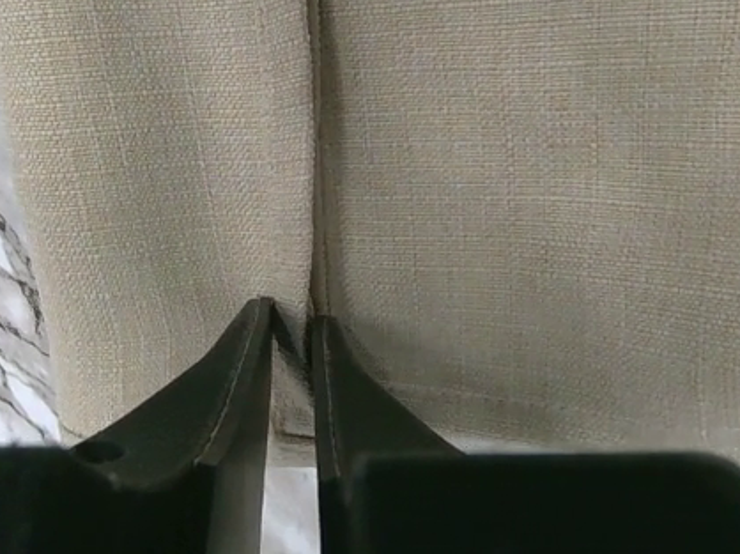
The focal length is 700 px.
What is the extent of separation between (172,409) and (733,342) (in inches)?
3.93

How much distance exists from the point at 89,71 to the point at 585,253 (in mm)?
101

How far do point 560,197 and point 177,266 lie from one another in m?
0.08

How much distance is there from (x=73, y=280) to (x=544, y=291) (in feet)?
0.32

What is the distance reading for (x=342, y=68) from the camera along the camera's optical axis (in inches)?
4.98

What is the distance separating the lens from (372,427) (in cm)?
8.5

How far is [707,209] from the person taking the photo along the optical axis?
123mm

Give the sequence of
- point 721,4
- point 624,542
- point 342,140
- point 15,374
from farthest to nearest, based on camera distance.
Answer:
point 15,374 > point 342,140 > point 721,4 > point 624,542

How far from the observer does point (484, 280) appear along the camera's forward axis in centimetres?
13.5

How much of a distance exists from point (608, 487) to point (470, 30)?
0.334 feet

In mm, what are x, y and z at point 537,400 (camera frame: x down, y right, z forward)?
(25, 33, 142)

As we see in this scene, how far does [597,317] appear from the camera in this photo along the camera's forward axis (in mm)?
133

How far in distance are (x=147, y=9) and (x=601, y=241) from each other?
0.10 m

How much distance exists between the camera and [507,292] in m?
0.14

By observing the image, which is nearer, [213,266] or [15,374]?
[213,266]

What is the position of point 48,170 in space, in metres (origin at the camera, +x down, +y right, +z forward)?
(-0.022, -0.066, 0.138)

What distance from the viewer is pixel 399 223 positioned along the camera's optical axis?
13.5 cm

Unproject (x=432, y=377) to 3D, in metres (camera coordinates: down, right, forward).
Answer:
(0.021, 0.013, 0.146)

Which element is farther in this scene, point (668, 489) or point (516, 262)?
point (516, 262)

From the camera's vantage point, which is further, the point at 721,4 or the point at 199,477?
the point at 721,4

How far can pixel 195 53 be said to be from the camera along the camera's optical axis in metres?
0.13

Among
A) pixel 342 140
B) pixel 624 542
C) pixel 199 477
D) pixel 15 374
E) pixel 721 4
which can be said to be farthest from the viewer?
pixel 15 374

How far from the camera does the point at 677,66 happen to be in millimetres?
115
